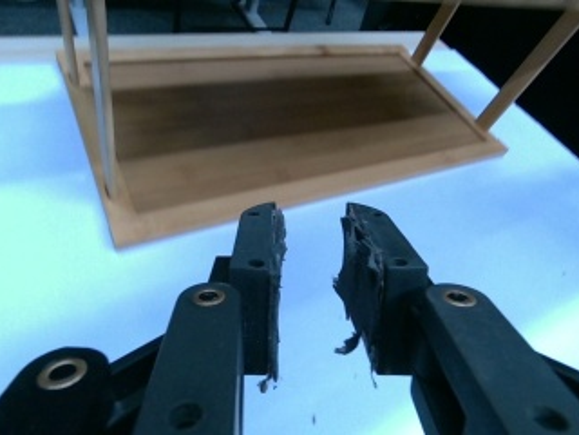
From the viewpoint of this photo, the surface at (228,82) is 42.0 cm away.
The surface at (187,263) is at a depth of 28.3 cm.
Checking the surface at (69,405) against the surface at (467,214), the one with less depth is the surface at (69,405).
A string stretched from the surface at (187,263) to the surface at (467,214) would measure 29.1 cm.
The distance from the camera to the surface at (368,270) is 8.9 cm.
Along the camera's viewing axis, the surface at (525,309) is 35.5 cm out.
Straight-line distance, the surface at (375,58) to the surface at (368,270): 52.7 cm.
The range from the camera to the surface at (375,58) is 55.0 cm.
